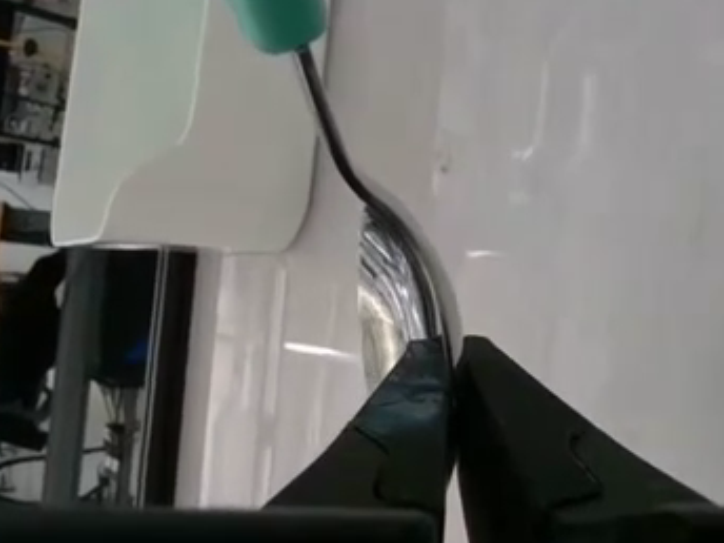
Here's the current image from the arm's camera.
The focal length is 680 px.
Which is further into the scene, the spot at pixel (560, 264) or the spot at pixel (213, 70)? the spot at pixel (213, 70)
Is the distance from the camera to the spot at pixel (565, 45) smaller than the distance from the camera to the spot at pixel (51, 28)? yes
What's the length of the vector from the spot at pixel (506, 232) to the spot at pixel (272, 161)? 5.3 inches
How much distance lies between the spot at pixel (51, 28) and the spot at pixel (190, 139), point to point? 113.3 inches
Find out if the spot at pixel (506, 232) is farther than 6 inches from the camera yes
